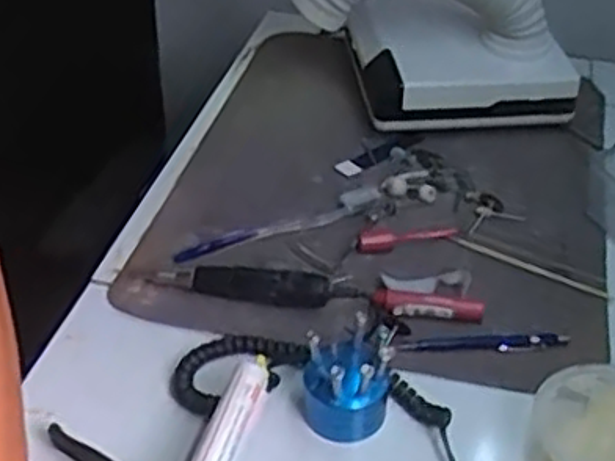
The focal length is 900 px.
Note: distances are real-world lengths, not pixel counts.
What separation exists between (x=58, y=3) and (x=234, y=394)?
0.917 metres

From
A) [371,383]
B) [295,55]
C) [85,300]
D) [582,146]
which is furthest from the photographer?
[295,55]

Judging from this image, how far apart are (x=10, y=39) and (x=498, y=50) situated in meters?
0.813

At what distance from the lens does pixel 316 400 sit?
62.1 cm

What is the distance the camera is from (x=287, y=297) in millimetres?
705

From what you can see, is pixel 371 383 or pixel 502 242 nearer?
pixel 371 383

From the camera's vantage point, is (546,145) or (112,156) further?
(112,156)

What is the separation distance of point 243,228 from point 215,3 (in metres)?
0.826

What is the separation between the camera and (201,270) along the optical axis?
2.390 ft

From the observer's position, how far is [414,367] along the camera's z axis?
26.57 inches

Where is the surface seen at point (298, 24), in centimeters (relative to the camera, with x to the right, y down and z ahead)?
(-0.9, -23.9, 104.0)

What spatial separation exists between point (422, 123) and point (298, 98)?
5.73 inches

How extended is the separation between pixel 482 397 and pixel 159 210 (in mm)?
327

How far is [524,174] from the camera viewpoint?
82.6 cm

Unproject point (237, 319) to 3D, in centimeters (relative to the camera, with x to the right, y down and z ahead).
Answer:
(-5.3, 6.9, 70.9)

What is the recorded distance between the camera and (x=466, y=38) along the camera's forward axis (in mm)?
894

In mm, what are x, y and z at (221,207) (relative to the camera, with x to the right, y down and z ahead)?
(-74, -20, 798)

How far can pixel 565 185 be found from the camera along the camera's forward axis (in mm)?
800

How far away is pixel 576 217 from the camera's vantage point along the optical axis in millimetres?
770

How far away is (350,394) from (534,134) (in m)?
0.375

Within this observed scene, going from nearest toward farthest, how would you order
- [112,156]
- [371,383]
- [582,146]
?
[371,383] → [582,146] → [112,156]

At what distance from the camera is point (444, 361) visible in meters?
0.676

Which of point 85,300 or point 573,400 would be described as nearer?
point 573,400
